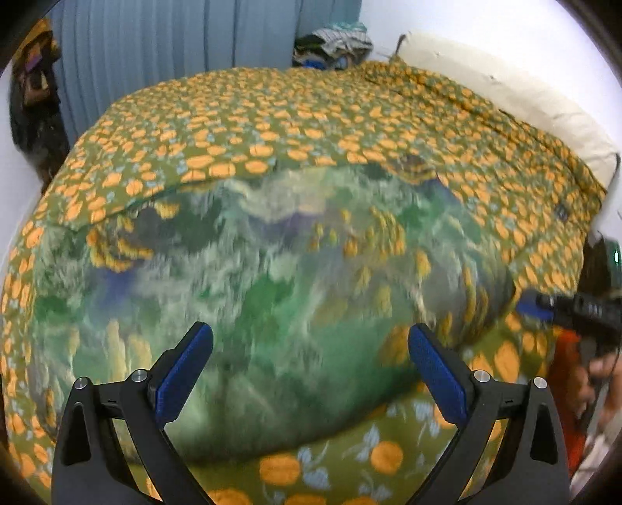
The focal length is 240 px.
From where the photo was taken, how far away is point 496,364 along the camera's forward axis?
18.7 centimetres

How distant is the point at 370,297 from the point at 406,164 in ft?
0.823

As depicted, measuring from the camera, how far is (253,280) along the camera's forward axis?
0.580 ft

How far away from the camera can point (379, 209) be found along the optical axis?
0.810ft

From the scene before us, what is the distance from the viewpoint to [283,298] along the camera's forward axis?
0.562 feet

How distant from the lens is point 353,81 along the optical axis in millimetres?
1090

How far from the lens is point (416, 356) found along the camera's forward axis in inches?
3.68

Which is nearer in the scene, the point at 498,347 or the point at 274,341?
the point at 274,341

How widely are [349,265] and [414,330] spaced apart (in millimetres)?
101

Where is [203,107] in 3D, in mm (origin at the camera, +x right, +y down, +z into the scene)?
(-331, -481, 606)

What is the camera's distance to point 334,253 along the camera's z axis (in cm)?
20.0

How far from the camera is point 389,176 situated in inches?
11.84

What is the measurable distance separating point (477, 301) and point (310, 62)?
7.713ft

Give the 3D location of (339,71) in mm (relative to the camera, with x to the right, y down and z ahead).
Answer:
(230, -1329, 1322)

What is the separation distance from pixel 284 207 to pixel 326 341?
0.133 metres

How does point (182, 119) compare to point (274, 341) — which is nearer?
point (274, 341)

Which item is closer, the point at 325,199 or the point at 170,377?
the point at 170,377

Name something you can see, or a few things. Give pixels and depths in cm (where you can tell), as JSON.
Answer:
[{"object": "cream pillow", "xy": [505, 97]}, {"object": "large green patterned garment", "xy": [272, 295], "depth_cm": 17.2}]
